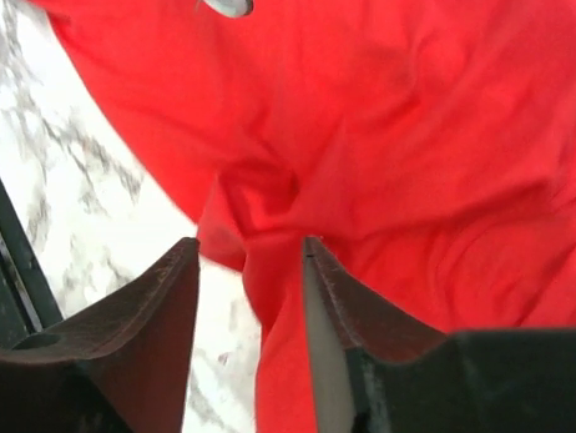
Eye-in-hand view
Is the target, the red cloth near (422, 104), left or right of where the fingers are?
right

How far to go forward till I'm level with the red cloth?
~17.2 cm

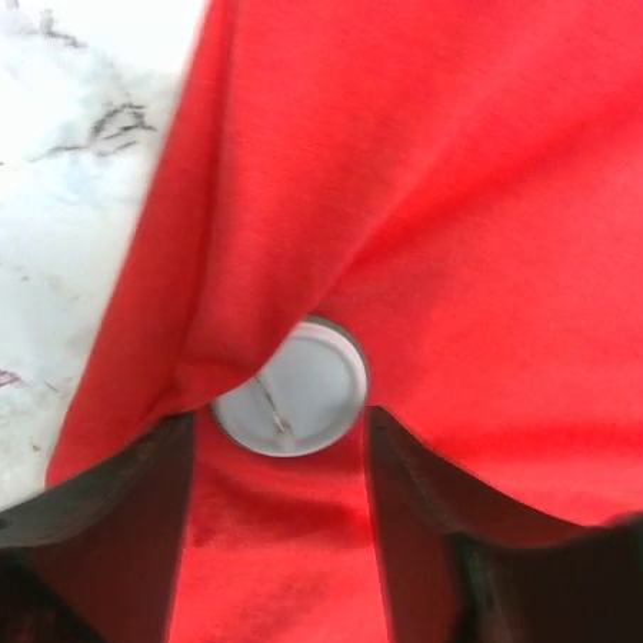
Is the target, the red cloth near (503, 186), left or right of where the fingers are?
right

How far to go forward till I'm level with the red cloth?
~3.2 cm

